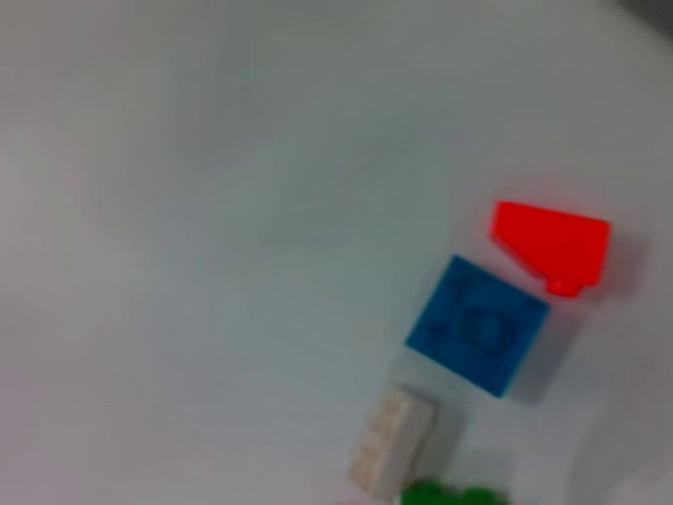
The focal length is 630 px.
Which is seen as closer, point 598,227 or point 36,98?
point 598,227

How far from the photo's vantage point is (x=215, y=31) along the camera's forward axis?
221mm

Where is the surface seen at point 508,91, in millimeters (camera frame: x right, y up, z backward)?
(53, 53, -207)

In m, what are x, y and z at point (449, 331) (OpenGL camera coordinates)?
(0.032, -0.023, -0.194)

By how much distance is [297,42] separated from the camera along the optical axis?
217mm

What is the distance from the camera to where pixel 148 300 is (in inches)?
8.40

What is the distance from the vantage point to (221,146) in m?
0.22

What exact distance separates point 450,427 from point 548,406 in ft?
0.10

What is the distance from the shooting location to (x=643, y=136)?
0.20 m

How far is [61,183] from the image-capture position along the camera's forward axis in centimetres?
22.1

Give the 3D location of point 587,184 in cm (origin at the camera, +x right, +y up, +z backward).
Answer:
(7.7, 2.2, -20.1)

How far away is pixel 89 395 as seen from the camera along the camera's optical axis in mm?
212

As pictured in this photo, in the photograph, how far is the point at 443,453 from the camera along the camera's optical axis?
0.20 meters

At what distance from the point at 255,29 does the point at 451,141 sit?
0.08 metres

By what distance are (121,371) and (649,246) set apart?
17.3 cm

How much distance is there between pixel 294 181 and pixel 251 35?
2.11 inches

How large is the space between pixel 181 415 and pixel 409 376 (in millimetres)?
75

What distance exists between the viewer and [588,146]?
0.663 feet
